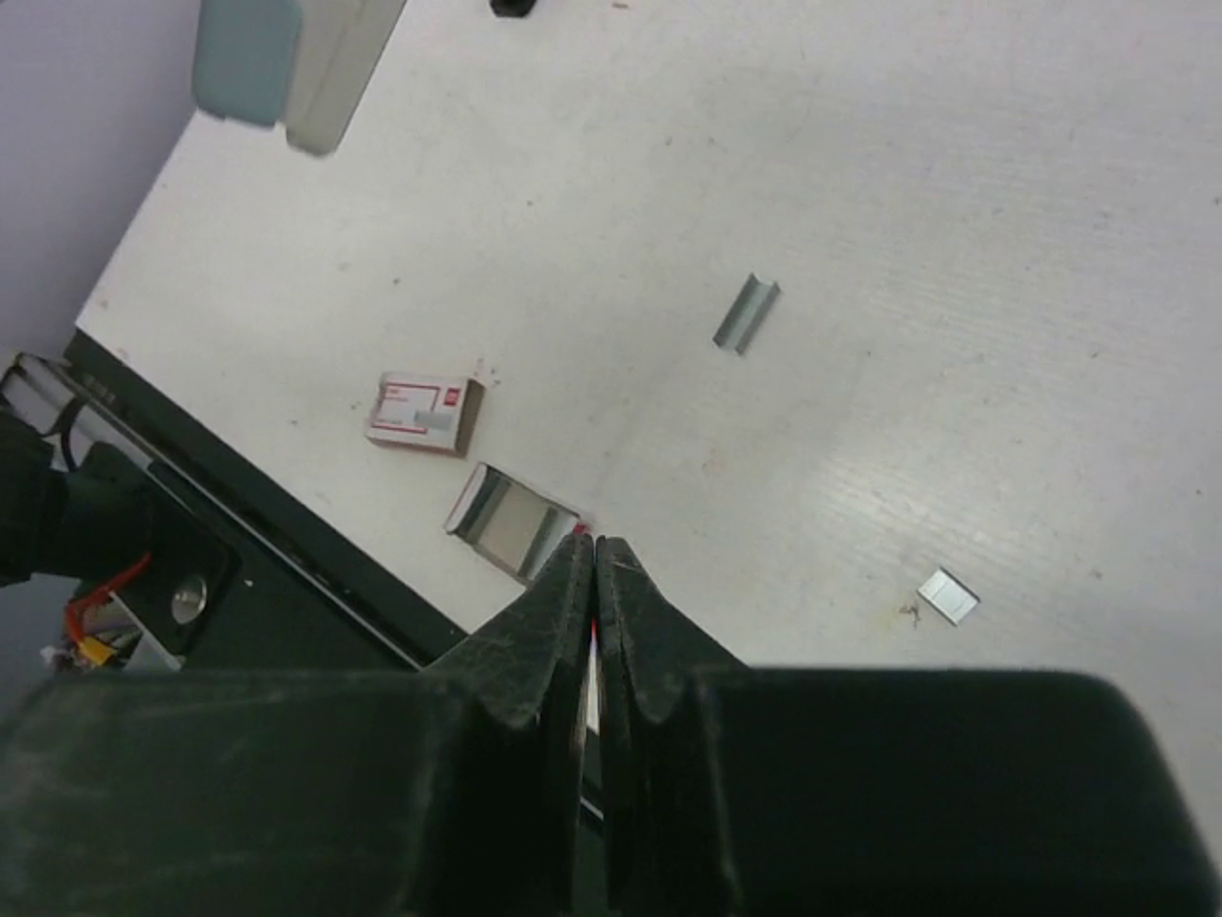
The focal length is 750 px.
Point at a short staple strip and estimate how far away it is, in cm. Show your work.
Location: (749, 312)
Opposite edges: (726, 349), (765, 282)
Span in pixels = √((765 − 726)² + (349 − 282)²) = 78 px
Real span ≈ 3.6 cm
Distance = focal length × real span ÷ span in pixels = 750 × 3.6 ÷ 78 = 34.6 cm
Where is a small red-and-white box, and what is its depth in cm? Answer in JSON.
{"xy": [424, 413], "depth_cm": 39.7}
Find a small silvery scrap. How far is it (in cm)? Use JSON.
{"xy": [948, 597], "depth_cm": 26.9}
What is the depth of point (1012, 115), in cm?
30.9
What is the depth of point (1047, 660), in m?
0.250
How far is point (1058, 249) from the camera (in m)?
0.286
